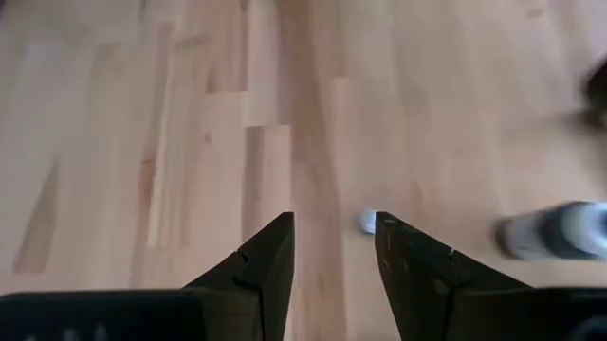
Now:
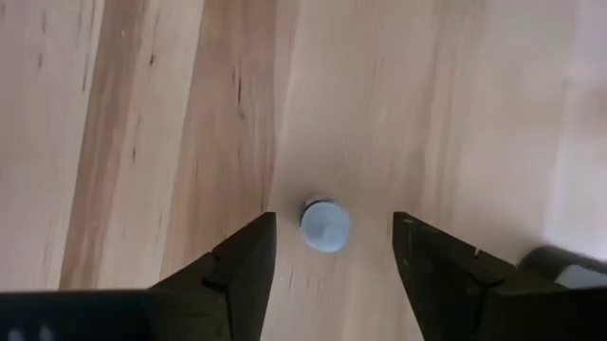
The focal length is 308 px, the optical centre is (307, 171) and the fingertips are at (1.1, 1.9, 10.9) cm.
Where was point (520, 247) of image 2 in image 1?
[486, 223]
